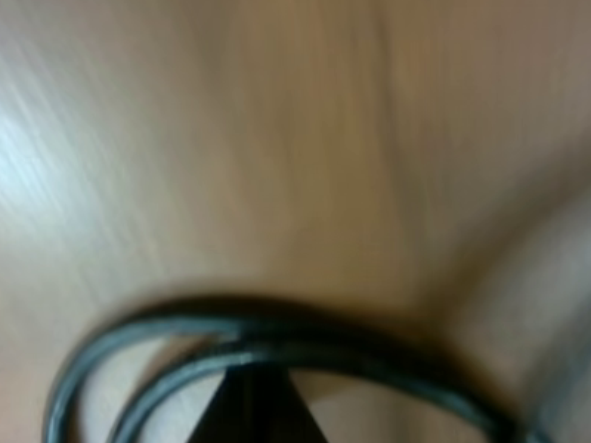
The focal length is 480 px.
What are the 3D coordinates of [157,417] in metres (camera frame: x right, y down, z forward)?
(-0.029, 0.041, 0.100)

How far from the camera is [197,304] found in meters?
0.090

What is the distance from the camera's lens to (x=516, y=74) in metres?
0.071

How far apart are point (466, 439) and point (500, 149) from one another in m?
0.059

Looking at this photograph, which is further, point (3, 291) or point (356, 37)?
point (3, 291)

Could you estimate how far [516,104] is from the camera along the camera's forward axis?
0.238 ft

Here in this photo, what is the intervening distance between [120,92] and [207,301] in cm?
4.1

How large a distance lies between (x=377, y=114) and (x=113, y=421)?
0.278 feet

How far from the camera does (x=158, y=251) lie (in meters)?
0.086

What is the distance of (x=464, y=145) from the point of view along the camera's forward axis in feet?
0.248

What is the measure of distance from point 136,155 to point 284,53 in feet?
0.098

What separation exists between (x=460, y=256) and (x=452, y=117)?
0.078ft

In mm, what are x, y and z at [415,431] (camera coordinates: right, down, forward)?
(24, 42, 98)

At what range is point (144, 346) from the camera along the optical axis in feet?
0.307

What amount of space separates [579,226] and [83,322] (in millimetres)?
91

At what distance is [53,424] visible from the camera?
10.3 cm

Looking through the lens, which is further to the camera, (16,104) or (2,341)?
(2,341)

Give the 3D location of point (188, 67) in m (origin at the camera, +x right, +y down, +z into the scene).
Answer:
(-0.017, -0.024, 0.073)

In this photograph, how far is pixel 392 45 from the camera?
70mm

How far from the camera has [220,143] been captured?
0.255 ft
